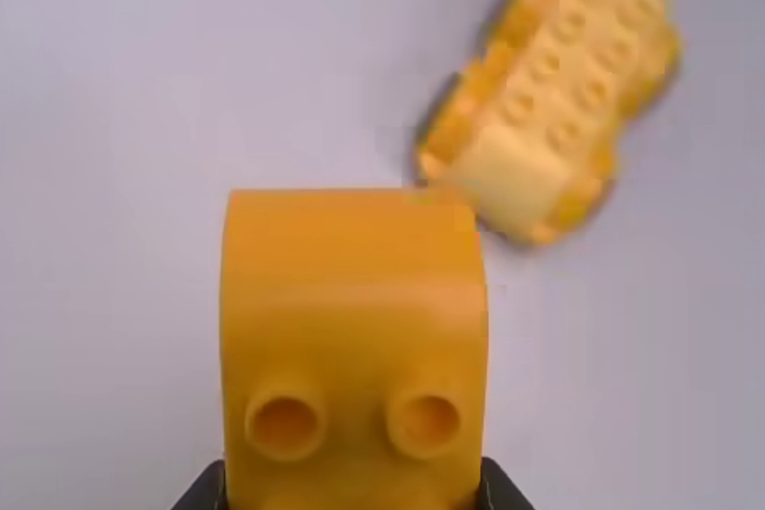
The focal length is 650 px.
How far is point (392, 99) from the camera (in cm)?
22.7
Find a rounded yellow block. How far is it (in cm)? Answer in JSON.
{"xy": [352, 292], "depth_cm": 7.5}
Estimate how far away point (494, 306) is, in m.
0.22
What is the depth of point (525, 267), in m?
0.22
